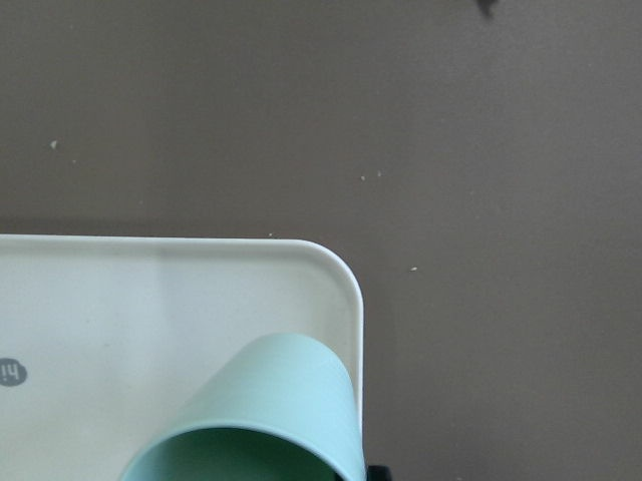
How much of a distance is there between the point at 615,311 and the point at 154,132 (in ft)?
0.83

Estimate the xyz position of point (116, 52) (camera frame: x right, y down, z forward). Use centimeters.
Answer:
(-11.1, -10.1, 25.1)

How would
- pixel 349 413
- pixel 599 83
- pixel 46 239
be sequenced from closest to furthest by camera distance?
1. pixel 349 413
2. pixel 599 83
3. pixel 46 239

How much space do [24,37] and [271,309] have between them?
20.5cm

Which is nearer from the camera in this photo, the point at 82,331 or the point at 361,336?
the point at 361,336

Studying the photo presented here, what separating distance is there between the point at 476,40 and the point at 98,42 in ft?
0.66

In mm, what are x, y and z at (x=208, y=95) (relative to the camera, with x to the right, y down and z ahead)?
(-60, -76, 246)

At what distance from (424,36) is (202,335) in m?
0.19

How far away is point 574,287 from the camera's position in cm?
22.8

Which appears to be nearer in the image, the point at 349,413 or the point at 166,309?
the point at 349,413

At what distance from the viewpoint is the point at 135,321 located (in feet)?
0.83

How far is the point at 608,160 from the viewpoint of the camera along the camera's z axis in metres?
0.22

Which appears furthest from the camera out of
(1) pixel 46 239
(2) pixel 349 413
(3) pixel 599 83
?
(1) pixel 46 239

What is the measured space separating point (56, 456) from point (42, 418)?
0.075 ft

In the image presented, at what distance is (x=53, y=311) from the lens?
0.847ft

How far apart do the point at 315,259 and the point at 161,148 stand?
0.337 feet

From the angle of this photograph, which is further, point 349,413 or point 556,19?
point 556,19

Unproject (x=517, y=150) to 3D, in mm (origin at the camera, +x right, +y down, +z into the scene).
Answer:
(96, -44, 229)

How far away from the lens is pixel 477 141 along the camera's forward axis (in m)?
0.23

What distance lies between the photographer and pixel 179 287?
0.25 meters

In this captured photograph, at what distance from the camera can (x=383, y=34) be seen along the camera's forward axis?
0.769 ft

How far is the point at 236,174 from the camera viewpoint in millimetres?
245

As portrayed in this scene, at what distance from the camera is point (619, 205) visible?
22.4cm
